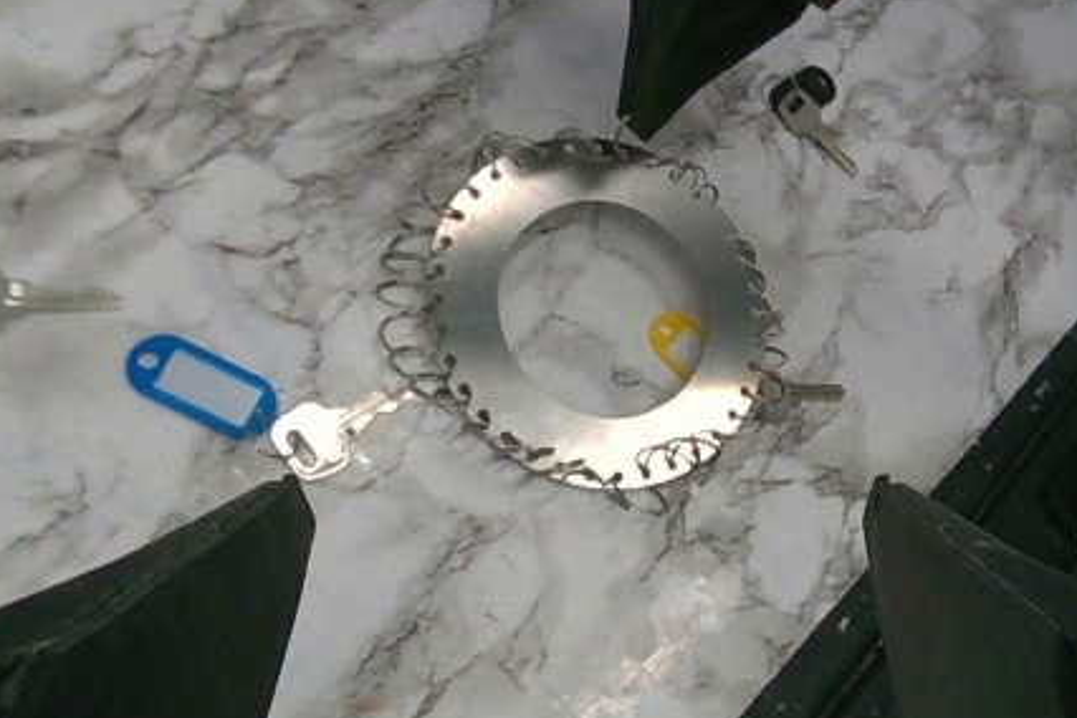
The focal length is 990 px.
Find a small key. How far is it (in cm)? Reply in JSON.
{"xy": [790, 99], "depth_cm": 49.1}
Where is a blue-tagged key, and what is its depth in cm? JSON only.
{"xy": [173, 372], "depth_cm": 31.5}
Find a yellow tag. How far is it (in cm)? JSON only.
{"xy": [673, 327], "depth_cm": 41.0}
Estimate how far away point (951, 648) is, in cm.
11.3
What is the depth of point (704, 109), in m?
0.467
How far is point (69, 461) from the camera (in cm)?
29.5
